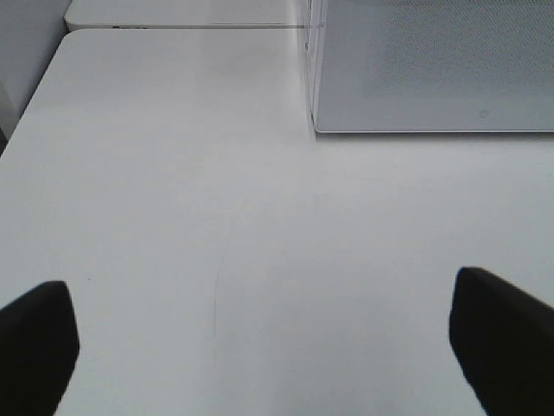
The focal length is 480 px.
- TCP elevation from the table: 10 in
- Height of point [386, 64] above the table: 4 in
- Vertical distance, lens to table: 14 in
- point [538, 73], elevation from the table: 3 in
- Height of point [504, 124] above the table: 1 in
